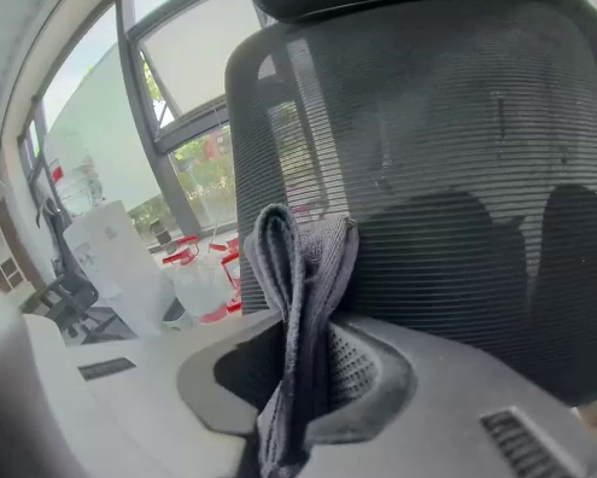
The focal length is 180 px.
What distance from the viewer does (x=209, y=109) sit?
31.29 inches

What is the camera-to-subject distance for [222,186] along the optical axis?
1.131m

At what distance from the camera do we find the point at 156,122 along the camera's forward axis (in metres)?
0.852

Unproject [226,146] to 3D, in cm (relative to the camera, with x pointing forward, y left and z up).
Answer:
(98.2, 44.3, 55.1)

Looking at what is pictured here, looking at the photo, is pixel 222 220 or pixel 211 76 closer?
pixel 211 76

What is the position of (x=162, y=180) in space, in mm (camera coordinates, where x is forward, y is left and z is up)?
(984, 881, 357)

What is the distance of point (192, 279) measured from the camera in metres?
0.751

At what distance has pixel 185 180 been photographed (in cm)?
109.5

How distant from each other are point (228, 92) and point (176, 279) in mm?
843

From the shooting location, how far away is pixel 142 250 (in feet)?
2.922

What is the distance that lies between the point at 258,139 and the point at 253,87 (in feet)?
0.239

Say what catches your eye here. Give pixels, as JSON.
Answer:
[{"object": "folded grey cloth", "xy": [294, 304]}]

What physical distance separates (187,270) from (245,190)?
75.2cm

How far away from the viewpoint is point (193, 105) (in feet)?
2.939

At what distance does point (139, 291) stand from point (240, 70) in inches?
45.81

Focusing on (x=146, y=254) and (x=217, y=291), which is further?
(x=146, y=254)

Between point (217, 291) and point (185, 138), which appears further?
point (185, 138)

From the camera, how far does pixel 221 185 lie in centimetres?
112.5
